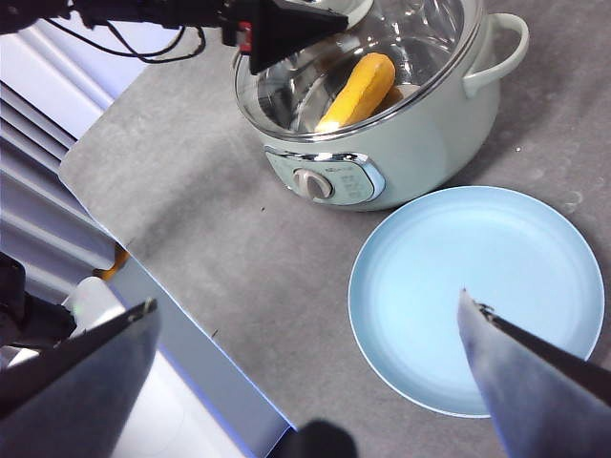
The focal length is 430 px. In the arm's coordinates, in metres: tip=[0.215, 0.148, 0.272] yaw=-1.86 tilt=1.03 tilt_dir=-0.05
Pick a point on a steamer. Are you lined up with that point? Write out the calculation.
Steamer: pixel (410, 153)
Spot straight below the gripper: (433, 444)
Offset right in the image ~ 0.027 m, after correcting for the viewing angle (in raw pixels, the point is left of the landing spot)
Offset up in the image ~ 0.207 m
Image right, in the arm's axes = (cos(yaw), sin(yaw)) = (cos(-1.86), sin(-1.86)) = (-0.285, -0.958)
Image up, in the arm's axes = (-sin(yaw), cos(yaw)) = (0.958, -0.285)
Move = offset right * image right + offset up * image up = 0.027 * (-0.285, -0.958) + 0.207 * (0.958, -0.285) = (0.191, -0.085) m
New position = tip + move = (0.215, 0.148) + (0.191, -0.085) = (0.406, 0.063) m
Length of the move = sqrt(0.191**2 + (-0.085)**2) = 0.209 m
Lined up (within 0.02 m)? 0.209 >= 0.02, so no
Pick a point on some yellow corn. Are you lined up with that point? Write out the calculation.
Yellow corn: pixel (358, 92)
Spot straight below the gripper: (433, 444)
Offset right in the image ~ -0.013 m
Offset up in the image ~ 0.310 m
Image right, in the arm's axes = (cos(yaw), sin(yaw)) = (cos(-1.86), sin(-1.86)) = (-0.285, -0.958)
Image up, in the arm's axes = (-sin(yaw), cos(yaw)) = (0.958, -0.285)
Move = offset right * image right + offset up * image up = -0.013 * (-0.285, -0.958) + 0.310 * (0.958, -0.285) = (0.301, -0.076) m
New position = tip + move = (0.215, 0.148) + (0.301, -0.076) = (0.516, 0.072) m
Length of the move = sqrt(0.301**2 + (-0.076)**2) = 0.310 m
Lined up (within 0.02 m)? 0.310 >= 0.02, so no
